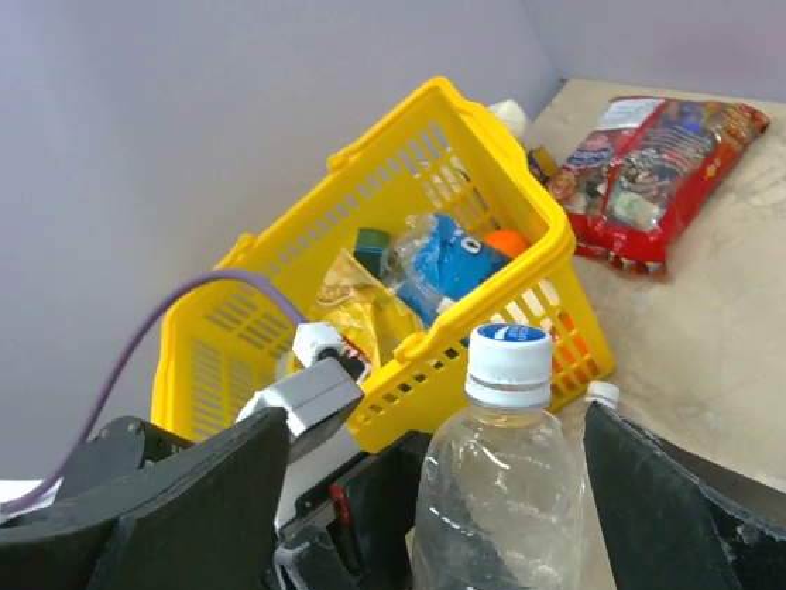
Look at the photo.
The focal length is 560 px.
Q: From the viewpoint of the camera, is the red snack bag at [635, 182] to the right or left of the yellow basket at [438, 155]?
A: Right.
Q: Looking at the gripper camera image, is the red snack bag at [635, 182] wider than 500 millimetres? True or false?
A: False.
